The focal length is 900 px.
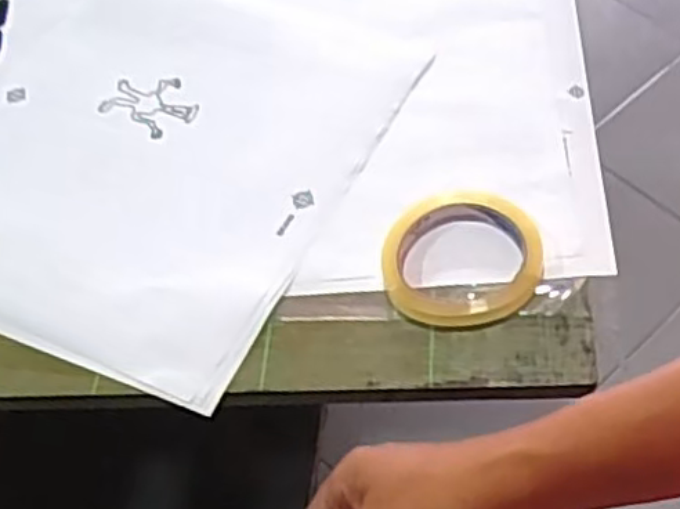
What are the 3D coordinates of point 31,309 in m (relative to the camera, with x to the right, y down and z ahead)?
(-0.191, 0.037, 0.604)

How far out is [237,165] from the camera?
64.9cm

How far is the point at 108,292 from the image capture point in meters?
0.61

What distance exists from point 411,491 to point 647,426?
107 mm

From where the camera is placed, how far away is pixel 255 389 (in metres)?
0.54

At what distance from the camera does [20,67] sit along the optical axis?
0.73 metres

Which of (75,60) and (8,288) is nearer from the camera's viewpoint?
(8,288)

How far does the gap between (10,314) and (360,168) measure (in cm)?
24.1

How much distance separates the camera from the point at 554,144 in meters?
0.62

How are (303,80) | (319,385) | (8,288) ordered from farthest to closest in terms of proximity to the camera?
(303,80) → (8,288) → (319,385)

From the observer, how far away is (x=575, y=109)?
24.67 inches

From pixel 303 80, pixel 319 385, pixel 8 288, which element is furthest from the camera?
pixel 303 80

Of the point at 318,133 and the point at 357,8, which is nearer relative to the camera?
the point at 318,133

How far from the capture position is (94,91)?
0.71 metres

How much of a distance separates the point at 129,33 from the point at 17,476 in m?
0.70

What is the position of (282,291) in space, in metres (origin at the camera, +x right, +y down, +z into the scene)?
(-0.034, 0.024, 0.581)

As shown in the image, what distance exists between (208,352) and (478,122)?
0.809 feet

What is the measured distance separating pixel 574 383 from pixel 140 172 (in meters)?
0.34

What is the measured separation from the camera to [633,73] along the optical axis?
1916mm

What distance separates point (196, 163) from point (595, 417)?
376mm

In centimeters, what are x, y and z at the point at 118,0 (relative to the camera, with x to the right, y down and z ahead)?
(-16.6, -19.4, 75.4)

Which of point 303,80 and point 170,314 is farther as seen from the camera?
point 303,80

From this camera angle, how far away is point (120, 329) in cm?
58.2
